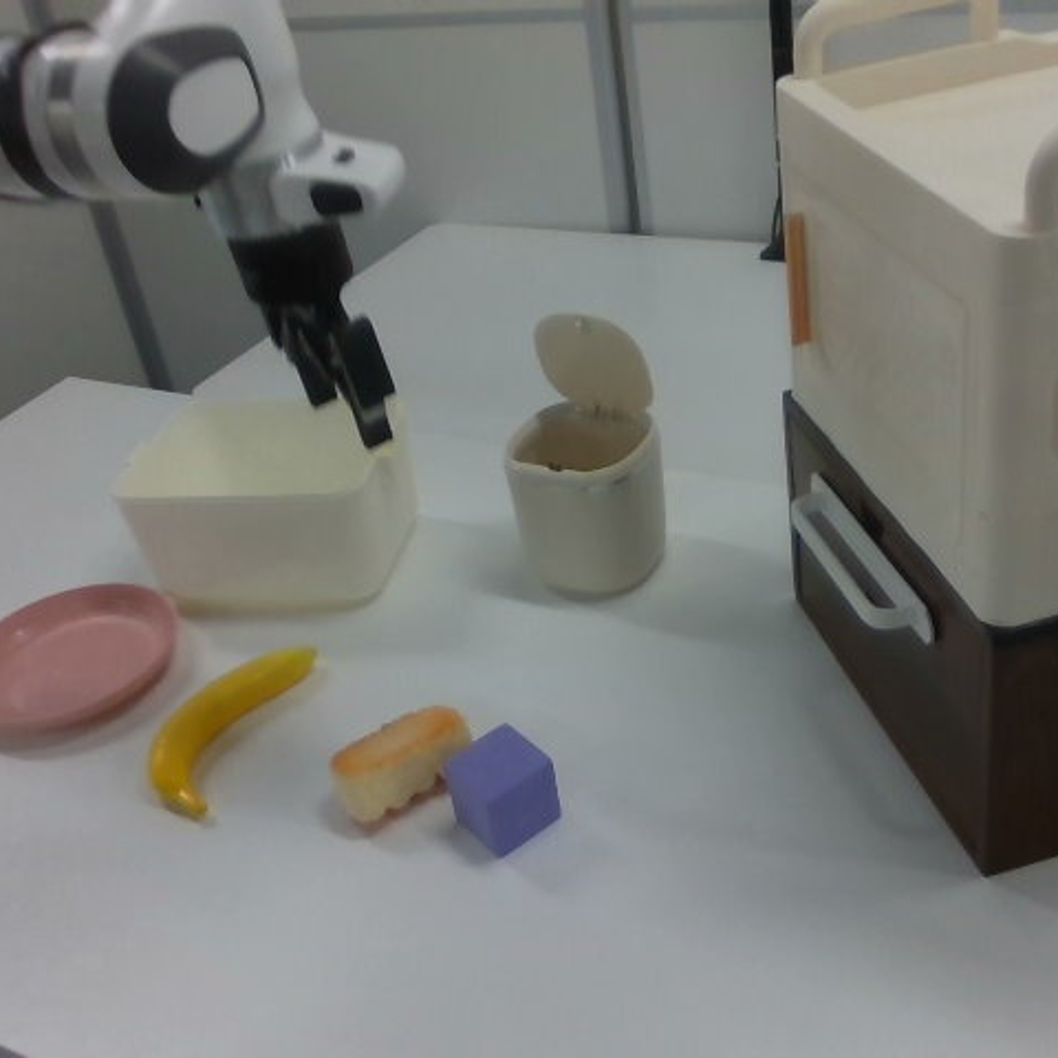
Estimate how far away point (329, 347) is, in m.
0.914
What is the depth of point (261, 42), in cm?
80.1
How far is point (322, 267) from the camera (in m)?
0.887
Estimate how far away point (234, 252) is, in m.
0.884
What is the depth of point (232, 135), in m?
0.770
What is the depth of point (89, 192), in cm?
77.3
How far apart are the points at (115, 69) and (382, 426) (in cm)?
30.1
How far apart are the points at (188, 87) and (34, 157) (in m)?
0.101
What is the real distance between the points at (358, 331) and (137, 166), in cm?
18.9
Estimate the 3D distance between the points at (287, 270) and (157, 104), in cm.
16.6
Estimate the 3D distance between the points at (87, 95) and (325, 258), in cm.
19.7
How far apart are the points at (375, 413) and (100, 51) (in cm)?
29.7
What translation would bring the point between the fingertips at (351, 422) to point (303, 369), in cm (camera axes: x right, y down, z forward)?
-3.8, -4.0, 0.9
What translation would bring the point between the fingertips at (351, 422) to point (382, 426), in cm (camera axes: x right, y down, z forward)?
3.1, 0.7, -5.0
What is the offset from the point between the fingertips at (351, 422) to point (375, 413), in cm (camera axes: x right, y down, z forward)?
2.7, -0.2, -5.5
